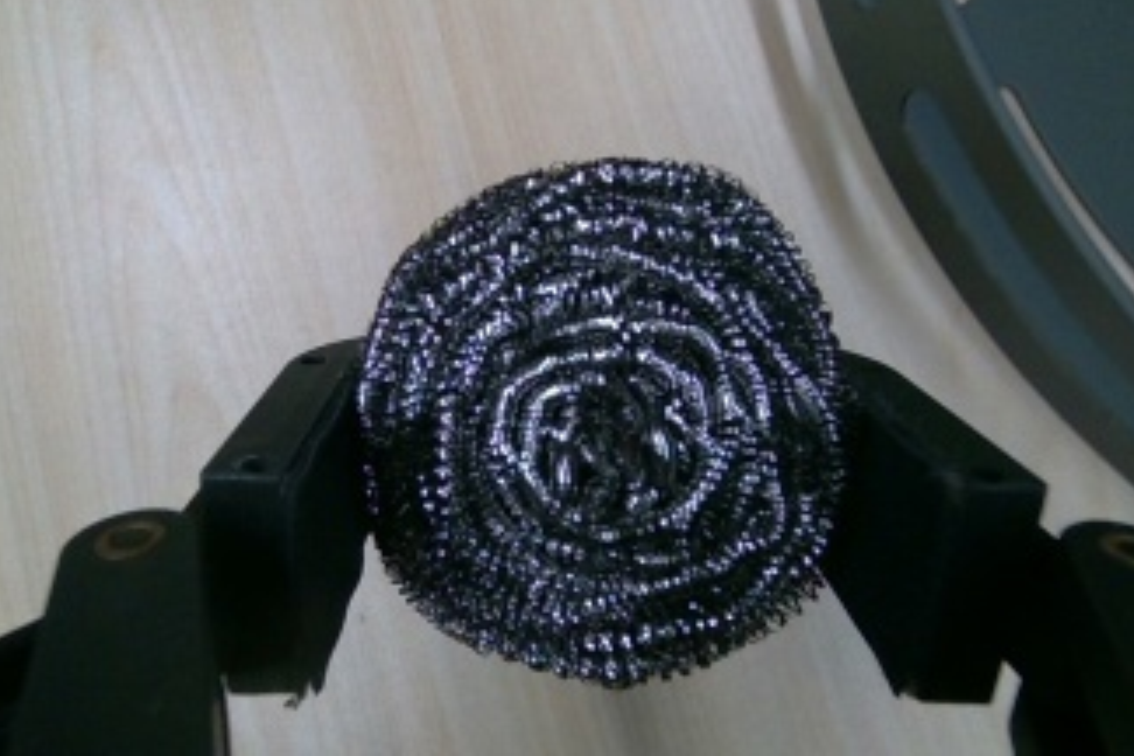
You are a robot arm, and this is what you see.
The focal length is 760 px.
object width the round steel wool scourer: 4.4 centimeters
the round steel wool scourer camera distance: 6.5 centimeters
